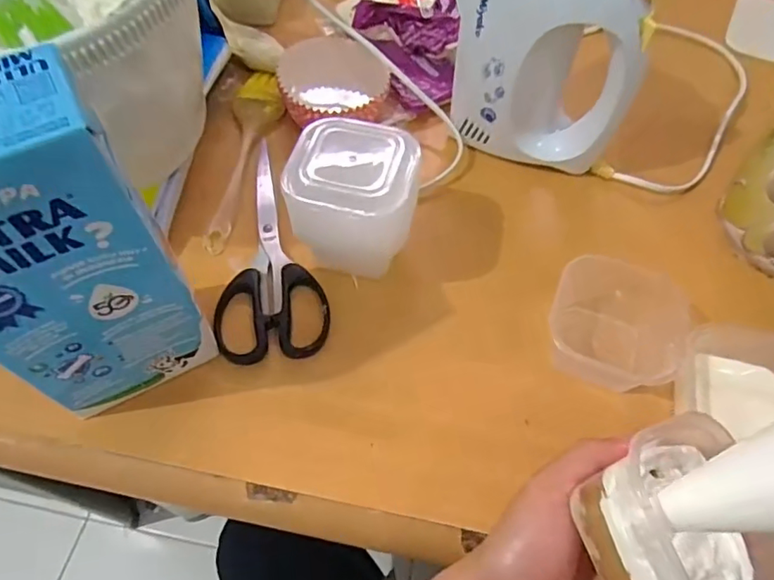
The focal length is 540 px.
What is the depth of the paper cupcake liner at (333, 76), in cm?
46.4
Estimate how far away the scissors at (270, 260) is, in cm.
40.1
